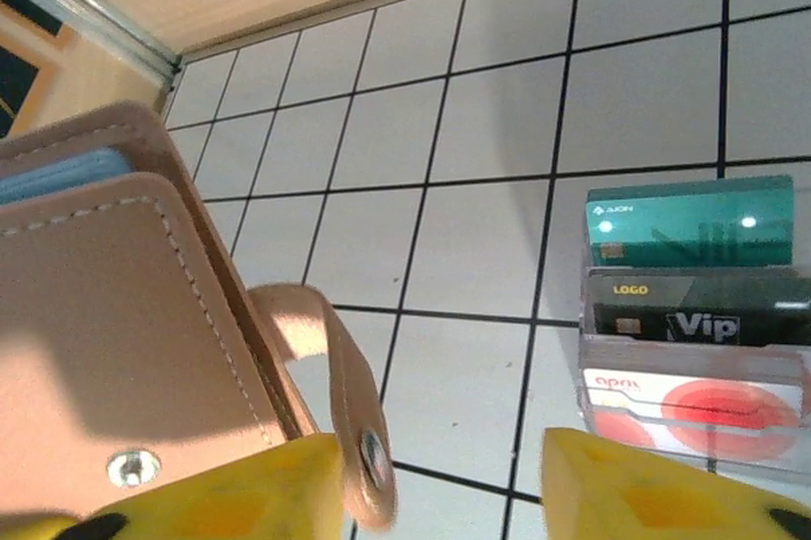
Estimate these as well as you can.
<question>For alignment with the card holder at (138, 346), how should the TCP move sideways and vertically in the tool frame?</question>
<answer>49 millimetres to the left and 22 millimetres up</answer>
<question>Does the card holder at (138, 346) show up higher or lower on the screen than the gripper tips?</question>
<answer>higher</answer>
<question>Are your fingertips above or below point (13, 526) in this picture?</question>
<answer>above</answer>
